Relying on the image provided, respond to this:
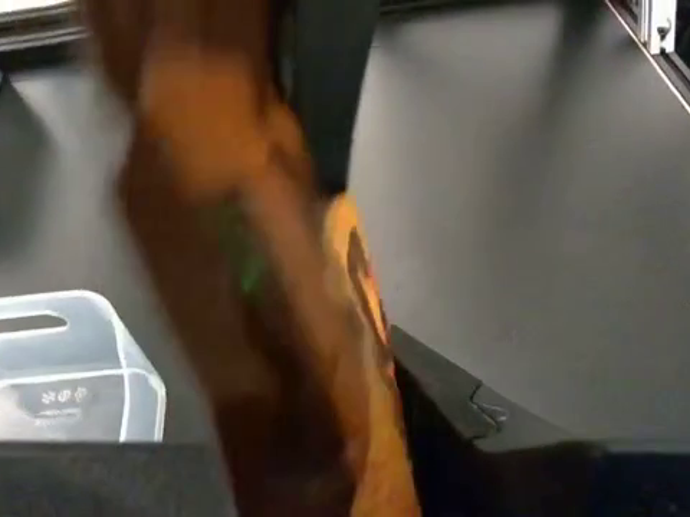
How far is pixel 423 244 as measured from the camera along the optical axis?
31.7 centimetres

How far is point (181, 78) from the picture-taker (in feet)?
0.139

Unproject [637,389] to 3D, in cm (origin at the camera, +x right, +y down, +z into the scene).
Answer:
(16.0, 7.2, 26.3)

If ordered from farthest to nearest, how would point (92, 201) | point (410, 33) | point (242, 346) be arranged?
point (410, 33) > point (92, 201) > point (242, 346)

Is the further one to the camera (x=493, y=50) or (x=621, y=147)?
(x=493, y=50)

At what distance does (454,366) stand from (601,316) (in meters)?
0.243

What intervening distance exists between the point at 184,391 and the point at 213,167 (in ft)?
0.835

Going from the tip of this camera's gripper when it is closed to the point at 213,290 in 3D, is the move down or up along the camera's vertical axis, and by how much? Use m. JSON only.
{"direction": "up", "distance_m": 0.017}

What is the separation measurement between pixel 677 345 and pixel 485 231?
0.411ft

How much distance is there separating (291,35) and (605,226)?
0.327 m

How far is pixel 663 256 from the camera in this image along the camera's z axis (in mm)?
306

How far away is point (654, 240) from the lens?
313 millimetres

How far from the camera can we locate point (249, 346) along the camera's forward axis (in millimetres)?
50

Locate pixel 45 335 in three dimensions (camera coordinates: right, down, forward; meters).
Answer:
(-0.161, 0.041, 0.239)

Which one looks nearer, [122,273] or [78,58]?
[122,273]

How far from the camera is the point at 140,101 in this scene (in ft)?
0.141

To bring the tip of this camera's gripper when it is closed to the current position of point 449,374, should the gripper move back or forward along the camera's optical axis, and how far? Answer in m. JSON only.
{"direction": "back", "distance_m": 0.030}

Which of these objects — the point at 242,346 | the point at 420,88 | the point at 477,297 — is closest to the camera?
the point at 242,346

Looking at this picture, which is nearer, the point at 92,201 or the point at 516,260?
the point at 516,260

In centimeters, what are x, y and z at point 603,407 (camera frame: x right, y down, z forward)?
(13.9, 8.0, 25.8)

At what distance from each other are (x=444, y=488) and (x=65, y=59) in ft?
1.741

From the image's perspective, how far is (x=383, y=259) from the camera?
1.025 ft

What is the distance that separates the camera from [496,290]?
0.297m

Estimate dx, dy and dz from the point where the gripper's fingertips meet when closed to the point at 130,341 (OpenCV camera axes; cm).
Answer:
(-11.0, 2.1, 11.5)

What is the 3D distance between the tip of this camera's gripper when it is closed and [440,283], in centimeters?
20.0

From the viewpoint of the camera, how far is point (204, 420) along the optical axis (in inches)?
10.25

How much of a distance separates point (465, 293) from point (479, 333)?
0.090 feet
